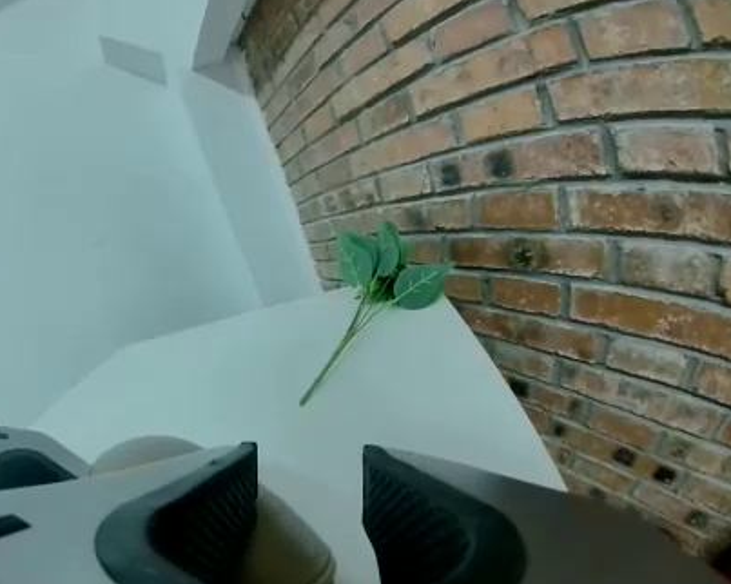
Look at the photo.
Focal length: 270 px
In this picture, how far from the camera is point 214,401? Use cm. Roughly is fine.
It's about 27cm away.
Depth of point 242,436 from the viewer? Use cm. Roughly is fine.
21cm.
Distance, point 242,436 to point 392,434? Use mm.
About 134mm, straight-line.
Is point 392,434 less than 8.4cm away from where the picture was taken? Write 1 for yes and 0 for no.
0
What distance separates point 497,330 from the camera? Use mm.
Approximately 440mm.
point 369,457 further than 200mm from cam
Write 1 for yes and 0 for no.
0
